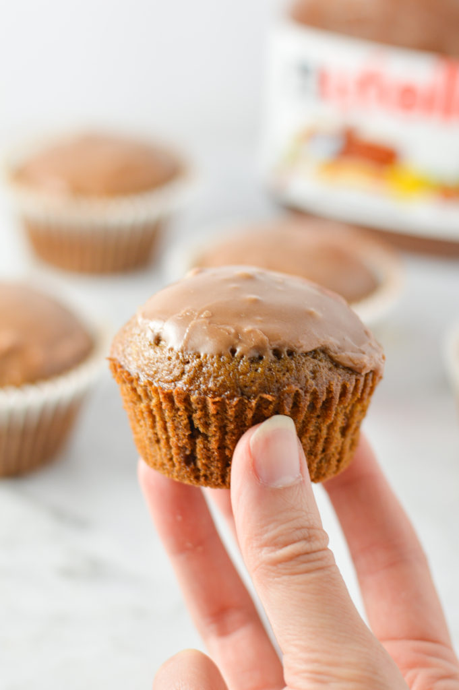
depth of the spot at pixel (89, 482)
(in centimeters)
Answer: 46.5
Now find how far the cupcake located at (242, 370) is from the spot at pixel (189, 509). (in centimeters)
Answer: 6.8
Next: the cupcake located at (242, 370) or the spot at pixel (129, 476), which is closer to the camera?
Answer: cupcake located at (242, 370)
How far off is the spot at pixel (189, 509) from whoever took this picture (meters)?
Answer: 0.366
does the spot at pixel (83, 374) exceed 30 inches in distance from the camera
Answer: No
